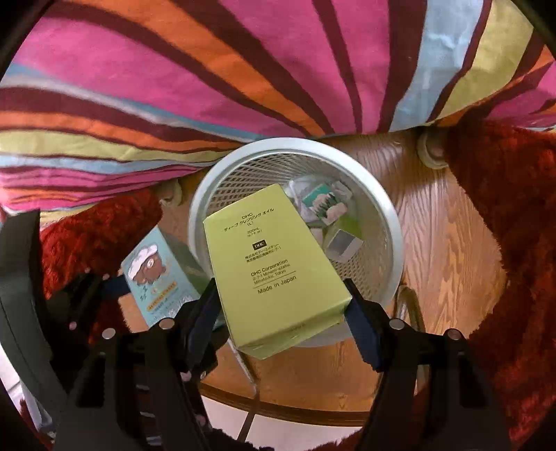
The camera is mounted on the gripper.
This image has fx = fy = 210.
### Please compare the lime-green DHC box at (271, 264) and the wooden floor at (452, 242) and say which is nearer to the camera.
The lime-green DHC box, it seems.

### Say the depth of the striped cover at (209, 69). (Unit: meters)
Depth: 0.072 meters.

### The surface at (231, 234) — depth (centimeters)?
It's about 11.4 centimeters away.

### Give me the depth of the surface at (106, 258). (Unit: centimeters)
The depth is 24.0 centimeters.

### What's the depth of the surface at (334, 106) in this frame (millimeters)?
That's 129 millimeters.

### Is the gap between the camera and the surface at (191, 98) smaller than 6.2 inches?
yes

